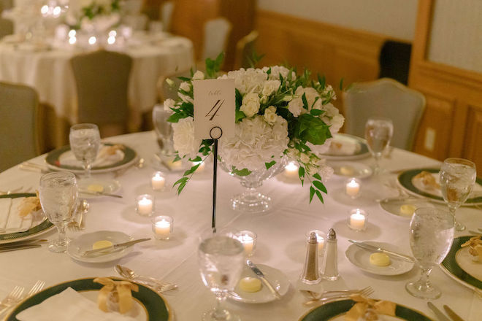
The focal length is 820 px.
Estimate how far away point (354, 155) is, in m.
2.49
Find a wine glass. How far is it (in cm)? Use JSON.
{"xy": [429, 246], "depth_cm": 168.6}
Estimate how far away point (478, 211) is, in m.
2.12
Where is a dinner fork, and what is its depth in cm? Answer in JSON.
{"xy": [340, 296], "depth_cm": 172.4}
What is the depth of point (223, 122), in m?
1.82
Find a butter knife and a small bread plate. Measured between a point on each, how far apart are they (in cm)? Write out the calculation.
Butter knife: pixel (383, 250), depth ~ 187.1 cm
Small bread plate: pixel (367, 267), depth ~ 181.9 cm
Gap across the image ~ 5.3 cm
Depth gap = 187.1 - 181.9 = 5.2 cm
Straight-line distance = sqrt(gap across the image**2 + depth gap**2) = sqrt(5.3**2 + 5.2**2) = 7.4 cm
